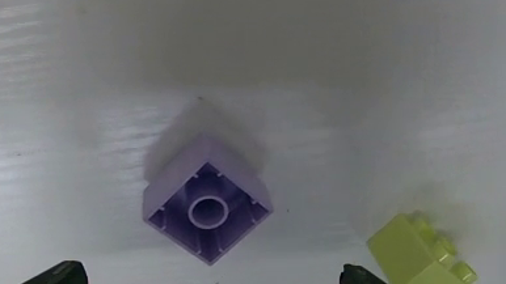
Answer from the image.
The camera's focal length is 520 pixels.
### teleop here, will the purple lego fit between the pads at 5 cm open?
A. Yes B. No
A

